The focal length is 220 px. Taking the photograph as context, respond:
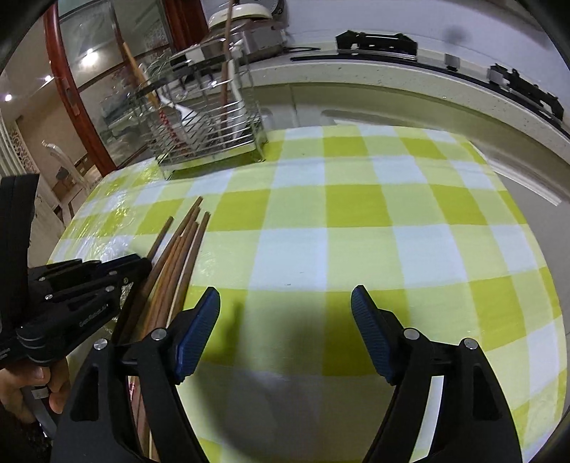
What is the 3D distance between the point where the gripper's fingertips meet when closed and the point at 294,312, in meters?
0.018

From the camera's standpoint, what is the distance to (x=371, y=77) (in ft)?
0.883

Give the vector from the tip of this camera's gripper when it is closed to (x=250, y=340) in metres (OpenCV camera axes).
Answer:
(-0.025, 0.032, 0.002)

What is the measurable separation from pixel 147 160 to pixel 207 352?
430 mm

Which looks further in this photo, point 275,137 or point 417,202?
point 275,137

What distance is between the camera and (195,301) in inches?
6.12

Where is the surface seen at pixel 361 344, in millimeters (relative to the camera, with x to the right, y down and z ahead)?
(46, 67, 117)

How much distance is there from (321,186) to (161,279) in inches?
6.97

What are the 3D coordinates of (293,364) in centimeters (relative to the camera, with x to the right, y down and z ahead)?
(0.4, 7.8, 11.7)

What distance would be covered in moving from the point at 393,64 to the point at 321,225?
1.068ft

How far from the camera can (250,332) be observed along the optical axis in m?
0.134

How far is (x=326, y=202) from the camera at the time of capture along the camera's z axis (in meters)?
0.201

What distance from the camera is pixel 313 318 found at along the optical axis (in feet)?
0.441

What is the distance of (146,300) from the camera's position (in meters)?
0.161

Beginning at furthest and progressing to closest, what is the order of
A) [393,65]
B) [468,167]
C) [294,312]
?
[393,65], [468,167], [294,312]

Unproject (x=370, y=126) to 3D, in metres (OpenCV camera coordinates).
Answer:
(0.130, -0.169, 0.294)

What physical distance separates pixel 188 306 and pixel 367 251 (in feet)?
0.477

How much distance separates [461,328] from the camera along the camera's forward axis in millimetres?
104

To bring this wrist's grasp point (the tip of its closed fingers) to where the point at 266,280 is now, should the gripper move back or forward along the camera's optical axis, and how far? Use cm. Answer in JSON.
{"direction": "forward", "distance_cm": 3.0}

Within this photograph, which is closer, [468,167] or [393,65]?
[468,167]

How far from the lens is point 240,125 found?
0.744 ft

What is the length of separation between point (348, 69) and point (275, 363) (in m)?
0.403

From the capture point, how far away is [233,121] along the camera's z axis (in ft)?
0.726

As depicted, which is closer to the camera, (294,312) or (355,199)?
(294,312)

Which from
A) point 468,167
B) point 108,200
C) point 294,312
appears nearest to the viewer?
point 294,312

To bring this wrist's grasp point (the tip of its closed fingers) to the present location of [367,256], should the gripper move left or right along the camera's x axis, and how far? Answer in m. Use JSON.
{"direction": "right", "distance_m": 0.059}

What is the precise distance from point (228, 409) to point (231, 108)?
0.274 m
